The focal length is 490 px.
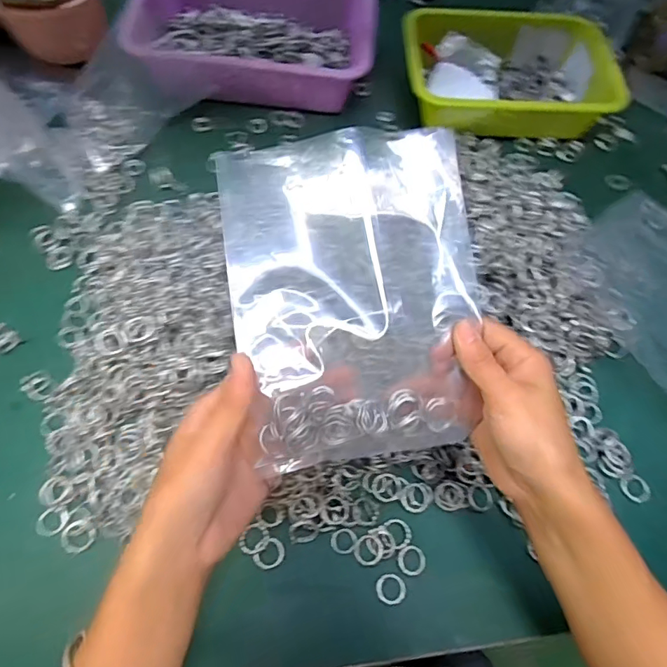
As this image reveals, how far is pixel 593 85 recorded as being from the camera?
2.118ft

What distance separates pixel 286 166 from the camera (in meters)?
0.287

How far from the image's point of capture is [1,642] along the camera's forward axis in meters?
0.456

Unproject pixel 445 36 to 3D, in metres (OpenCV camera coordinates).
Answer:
(0.150, -0.397, 0.659)

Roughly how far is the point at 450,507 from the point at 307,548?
130 mm

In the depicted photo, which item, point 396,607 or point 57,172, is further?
point 57,172

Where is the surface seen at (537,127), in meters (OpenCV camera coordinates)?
(0.279, -0.281, 0.669)

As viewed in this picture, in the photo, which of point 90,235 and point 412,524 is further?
point 90,235

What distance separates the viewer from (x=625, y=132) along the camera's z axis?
27.25 inches

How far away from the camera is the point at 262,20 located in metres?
0.691

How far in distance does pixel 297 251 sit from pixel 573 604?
0.274 metres

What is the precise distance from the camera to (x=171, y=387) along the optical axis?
41.1cm

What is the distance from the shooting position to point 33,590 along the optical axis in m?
0.462

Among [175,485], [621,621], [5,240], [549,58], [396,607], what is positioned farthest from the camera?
[549,58]

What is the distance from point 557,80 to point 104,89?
1.937 ft

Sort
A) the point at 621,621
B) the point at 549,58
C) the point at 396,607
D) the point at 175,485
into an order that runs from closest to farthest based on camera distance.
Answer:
the point at 175,485, the point at 621,621, the point at 396,607, the point at 549,58

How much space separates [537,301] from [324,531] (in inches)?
11.59

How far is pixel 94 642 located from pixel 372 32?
2.228ft

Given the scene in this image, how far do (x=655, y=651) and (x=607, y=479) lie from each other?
0.188 meters

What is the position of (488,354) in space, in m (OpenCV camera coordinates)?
(0.092, 0.012, 0.287)

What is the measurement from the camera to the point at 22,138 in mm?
547

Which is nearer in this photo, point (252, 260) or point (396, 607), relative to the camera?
point (252, 260)

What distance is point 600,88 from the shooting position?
2.099 feet
